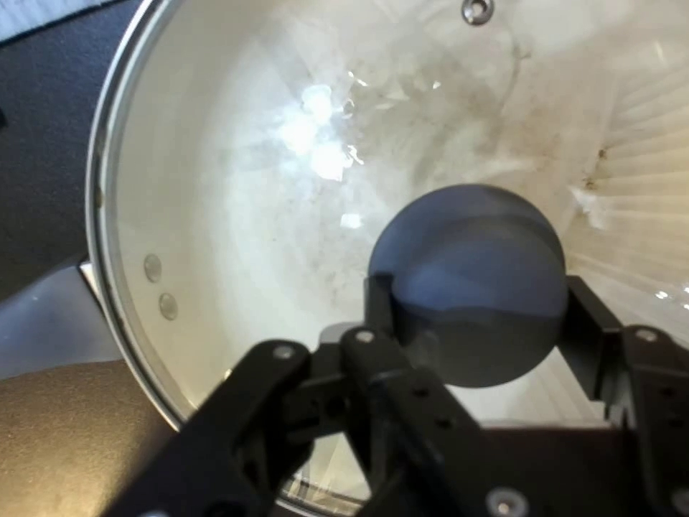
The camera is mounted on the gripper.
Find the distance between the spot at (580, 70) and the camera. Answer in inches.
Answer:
9.2
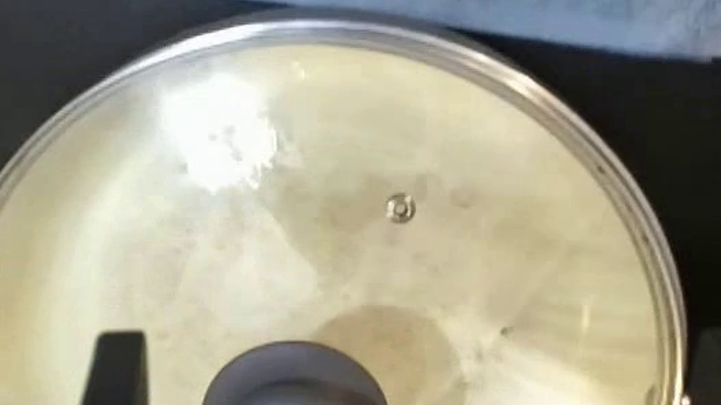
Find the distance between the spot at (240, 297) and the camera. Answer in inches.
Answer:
17.0
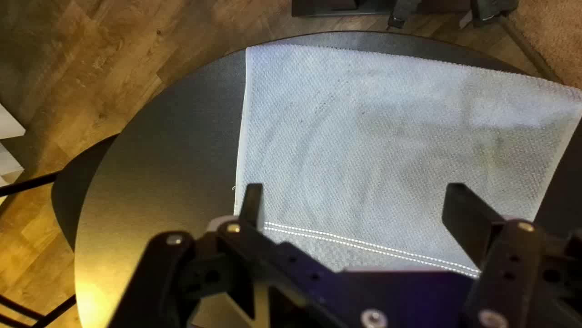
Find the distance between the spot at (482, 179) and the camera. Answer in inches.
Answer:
18.0
